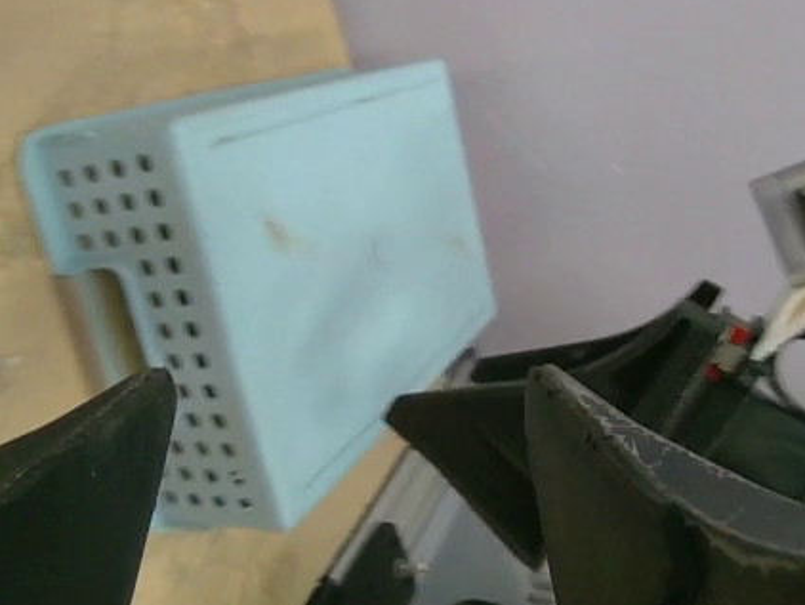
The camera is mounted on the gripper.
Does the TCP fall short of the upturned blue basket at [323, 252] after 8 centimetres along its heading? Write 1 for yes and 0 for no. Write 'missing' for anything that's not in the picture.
1
